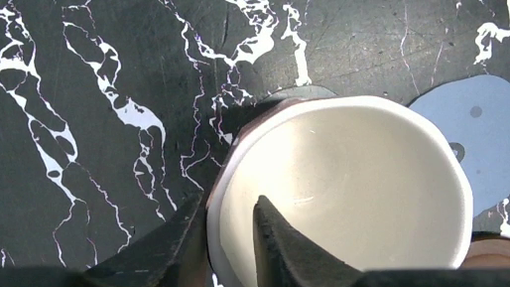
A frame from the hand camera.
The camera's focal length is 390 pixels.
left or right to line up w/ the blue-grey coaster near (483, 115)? Right.
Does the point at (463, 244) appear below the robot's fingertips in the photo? Yes.
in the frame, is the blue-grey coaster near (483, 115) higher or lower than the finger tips Higher.
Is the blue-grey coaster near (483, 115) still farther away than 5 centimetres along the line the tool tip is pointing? Yes.
